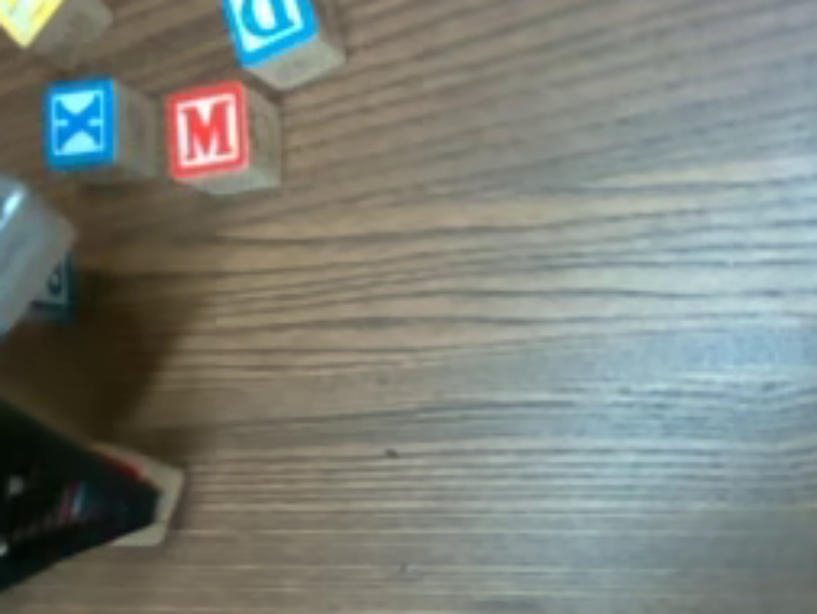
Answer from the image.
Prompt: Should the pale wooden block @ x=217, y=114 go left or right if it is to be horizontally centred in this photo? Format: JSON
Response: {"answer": "right"}

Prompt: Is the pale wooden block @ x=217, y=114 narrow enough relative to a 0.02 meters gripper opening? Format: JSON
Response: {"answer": false}

